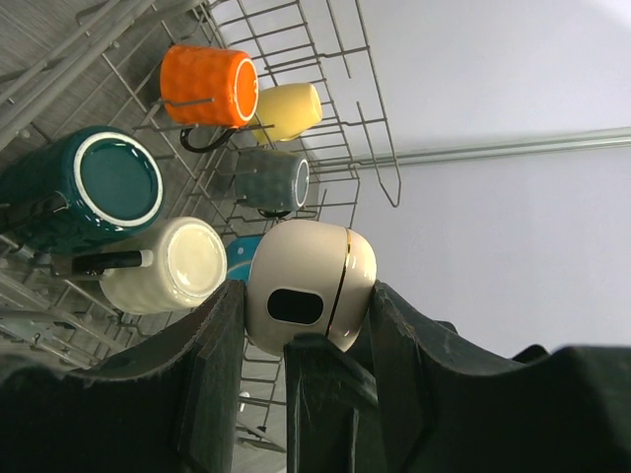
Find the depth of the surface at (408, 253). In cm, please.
around 93.5 centimetres

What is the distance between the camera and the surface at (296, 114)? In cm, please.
around 57.2 centimetres

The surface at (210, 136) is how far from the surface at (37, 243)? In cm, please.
around 29.6 centimetres

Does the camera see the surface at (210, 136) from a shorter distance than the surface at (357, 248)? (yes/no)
no

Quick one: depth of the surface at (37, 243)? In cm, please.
around 29.0 centimetres

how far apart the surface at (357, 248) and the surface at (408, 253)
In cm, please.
around 82.8 centimetres

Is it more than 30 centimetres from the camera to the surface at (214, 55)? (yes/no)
yes

